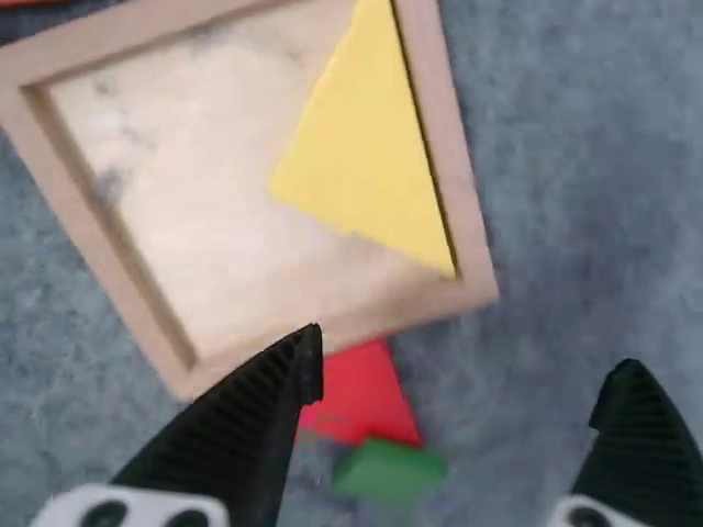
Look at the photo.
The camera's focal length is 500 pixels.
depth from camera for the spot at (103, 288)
17.1cm
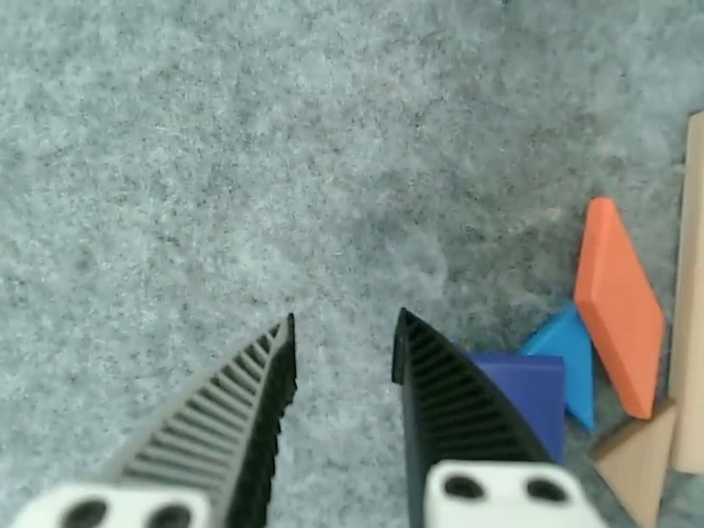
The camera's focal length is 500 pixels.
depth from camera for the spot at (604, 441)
17.0cm
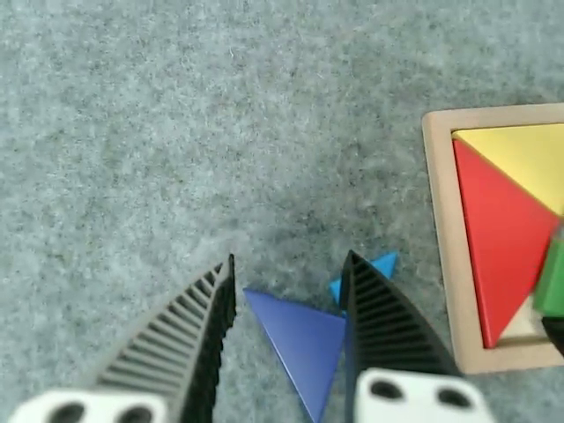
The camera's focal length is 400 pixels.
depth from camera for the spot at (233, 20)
20.0cm
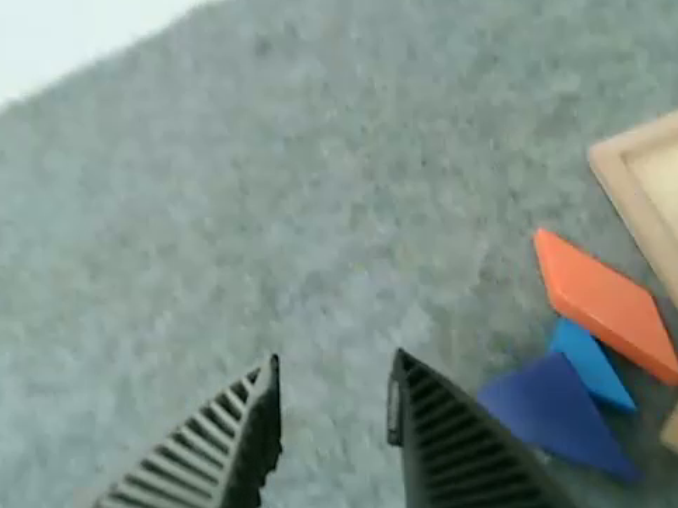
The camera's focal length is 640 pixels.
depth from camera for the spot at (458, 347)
23.9cm
